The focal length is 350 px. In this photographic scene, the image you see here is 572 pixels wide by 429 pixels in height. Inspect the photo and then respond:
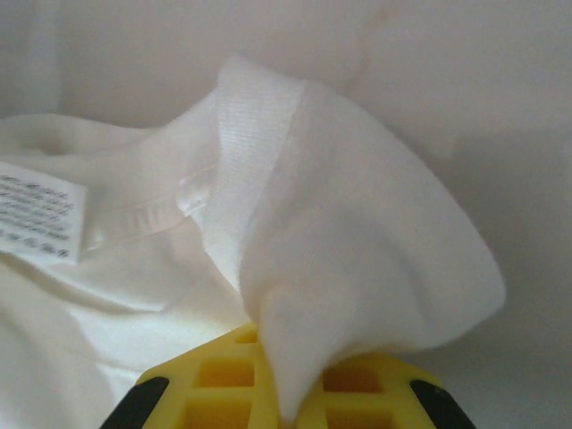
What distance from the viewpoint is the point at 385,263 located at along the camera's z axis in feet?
0.213

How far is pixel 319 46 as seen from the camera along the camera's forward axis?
0.346ft

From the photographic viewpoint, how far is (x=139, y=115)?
0.145 m

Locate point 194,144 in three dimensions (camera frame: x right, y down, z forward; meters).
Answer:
(-0.025, -0.019, 0.097)

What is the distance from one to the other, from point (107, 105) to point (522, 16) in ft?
0.501

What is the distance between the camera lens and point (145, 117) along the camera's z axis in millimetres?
144

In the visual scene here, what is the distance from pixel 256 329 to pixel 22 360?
0.123 meters

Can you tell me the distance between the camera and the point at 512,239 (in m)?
0.085

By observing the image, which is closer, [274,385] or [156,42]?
[274,385]

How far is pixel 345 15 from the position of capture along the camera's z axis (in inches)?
3.98

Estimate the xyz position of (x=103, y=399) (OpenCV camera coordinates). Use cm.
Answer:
(-7.1, 7.2, 13.6)

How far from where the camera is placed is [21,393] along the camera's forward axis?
146 millimetres

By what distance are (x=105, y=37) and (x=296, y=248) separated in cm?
14.4

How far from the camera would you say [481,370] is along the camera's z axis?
90 mm

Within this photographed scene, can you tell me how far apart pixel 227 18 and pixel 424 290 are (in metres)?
0.109

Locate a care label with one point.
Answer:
(40, 219)

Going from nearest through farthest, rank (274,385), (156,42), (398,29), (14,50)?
(274,385) < (398,29) < (156,42) < (14,50)

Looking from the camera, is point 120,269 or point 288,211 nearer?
point 288,211
